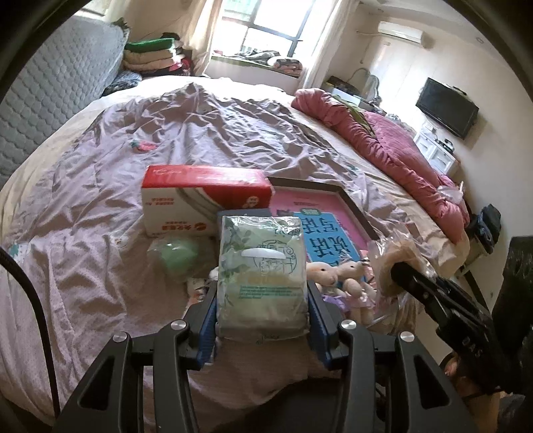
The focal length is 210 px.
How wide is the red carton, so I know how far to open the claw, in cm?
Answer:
about 9.8cm
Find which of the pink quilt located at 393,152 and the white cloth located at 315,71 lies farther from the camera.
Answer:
the white cloth
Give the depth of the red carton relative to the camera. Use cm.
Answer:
about 23.4cm
